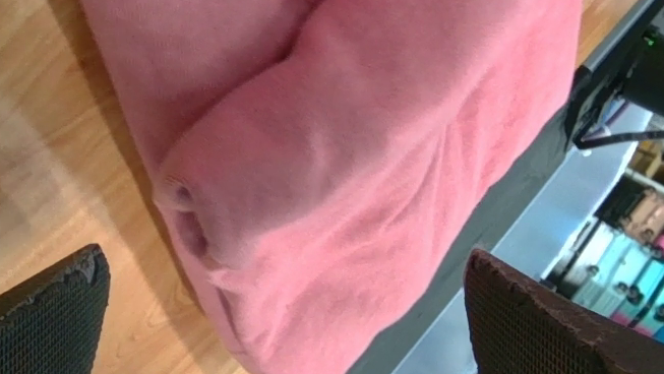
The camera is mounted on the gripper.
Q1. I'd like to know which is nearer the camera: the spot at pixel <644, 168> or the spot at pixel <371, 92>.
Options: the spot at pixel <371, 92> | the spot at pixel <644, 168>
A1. the spot at pixel <371, 92>

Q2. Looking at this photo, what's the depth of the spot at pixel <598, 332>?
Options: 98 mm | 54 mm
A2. 98 mm

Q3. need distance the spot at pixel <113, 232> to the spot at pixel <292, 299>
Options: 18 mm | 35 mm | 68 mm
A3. 68 mm

